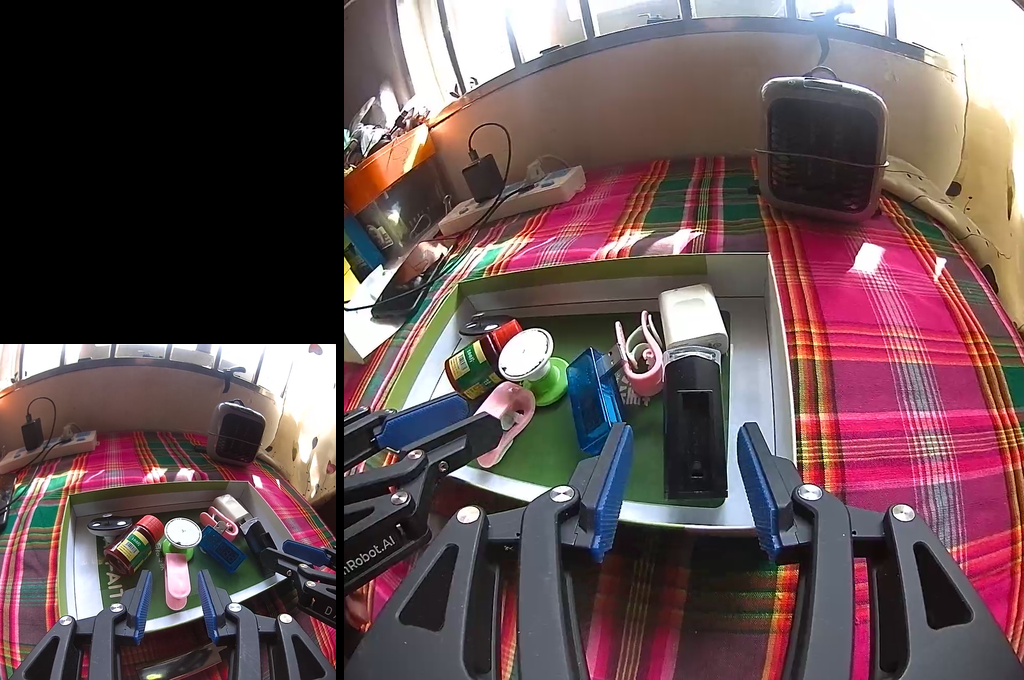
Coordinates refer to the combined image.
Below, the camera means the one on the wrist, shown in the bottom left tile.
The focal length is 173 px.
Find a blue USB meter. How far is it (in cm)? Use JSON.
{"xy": [223, 550], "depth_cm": 16.7}
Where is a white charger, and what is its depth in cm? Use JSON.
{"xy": [230, 506], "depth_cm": 20.8}
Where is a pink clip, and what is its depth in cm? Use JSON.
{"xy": [176, 580], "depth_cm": 13.0}
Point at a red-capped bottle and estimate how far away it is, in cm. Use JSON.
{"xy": [132, 548], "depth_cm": 13.6}
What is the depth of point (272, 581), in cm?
16.8
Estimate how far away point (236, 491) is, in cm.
24.0
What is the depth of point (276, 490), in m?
0.317
